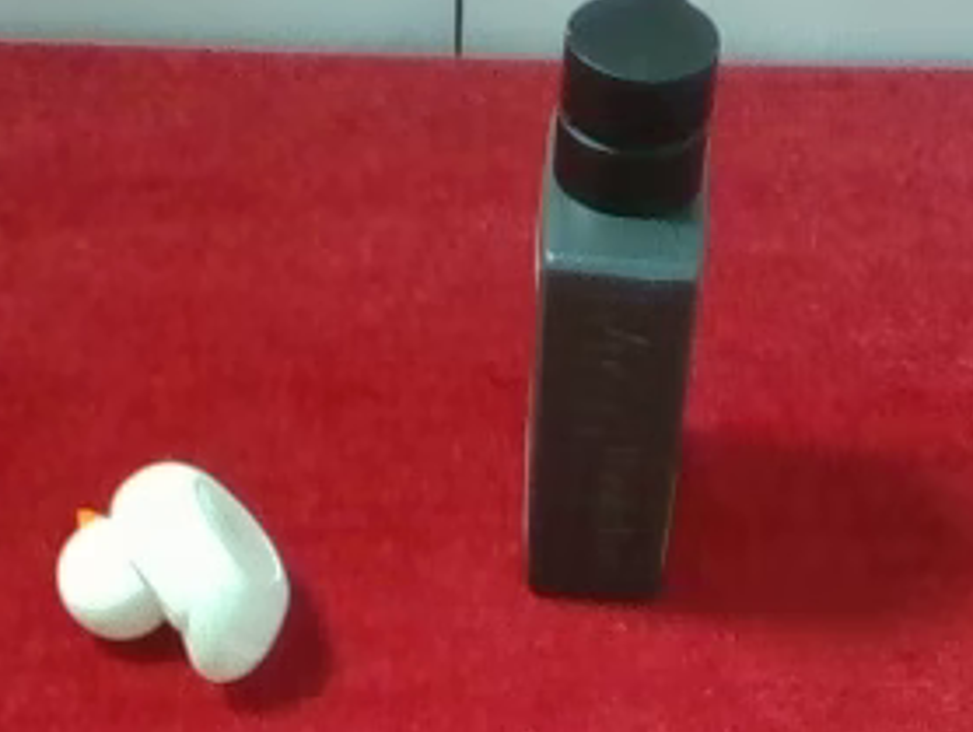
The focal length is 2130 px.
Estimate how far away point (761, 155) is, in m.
0.638
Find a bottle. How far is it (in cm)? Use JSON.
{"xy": [624, 183], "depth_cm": 44.4}
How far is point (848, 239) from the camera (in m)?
0.614
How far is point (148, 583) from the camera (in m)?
0.473
